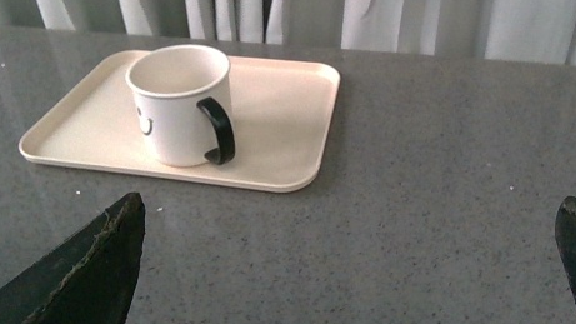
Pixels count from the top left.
Input: How far left or right of the fingertips is the mug at x=200, y=123?
A: right by 0.106 m B: left by 0.106 m
Output: B
Input: How far must the jaws travel forward to reach the level of the mug at x=200, y=123?
A: 0.073 m B: 0.295 m C: 0.186 m D: 0.117 m
Output: B
